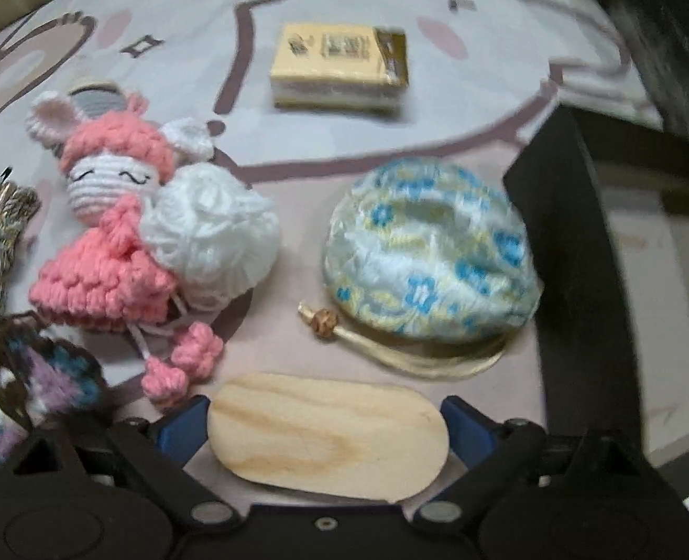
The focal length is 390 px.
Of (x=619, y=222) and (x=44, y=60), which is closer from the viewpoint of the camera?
(x=619, y=222)

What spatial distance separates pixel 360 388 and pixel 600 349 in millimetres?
98

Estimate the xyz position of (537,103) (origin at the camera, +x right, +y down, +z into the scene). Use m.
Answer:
(0.133, -0.122, 0.225)

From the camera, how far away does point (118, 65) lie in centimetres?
22.2

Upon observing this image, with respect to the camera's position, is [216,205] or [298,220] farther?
[298,220]

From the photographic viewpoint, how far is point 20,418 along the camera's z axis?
0.111 metres

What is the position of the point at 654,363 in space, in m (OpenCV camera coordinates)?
(0.192, 0.047, 0.179)

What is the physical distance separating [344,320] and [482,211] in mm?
77

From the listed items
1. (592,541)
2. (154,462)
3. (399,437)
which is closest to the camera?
(592,541)

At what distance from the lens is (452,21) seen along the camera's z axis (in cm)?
24.2

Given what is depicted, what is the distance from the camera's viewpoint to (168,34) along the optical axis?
228 mm

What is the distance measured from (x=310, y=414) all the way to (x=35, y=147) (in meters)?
0.269

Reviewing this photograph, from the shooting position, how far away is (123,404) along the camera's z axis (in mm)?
162

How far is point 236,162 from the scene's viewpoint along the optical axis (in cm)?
20.0

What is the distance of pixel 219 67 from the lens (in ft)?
0.717

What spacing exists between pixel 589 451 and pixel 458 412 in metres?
0.052

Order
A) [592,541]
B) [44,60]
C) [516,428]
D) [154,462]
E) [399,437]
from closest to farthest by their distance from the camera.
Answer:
[592,541] → [154,462] → [516,428] → [399,437] → [44,60]

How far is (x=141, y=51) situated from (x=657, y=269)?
39.3 centimetres

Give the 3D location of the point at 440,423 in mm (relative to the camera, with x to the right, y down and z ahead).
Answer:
(32, 47, 119)

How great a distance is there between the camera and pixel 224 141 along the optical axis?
0.204 meters

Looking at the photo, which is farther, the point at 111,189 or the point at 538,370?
the point at 538,370

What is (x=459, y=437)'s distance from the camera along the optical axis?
0.373 feet

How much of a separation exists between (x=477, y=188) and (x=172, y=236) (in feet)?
0.418
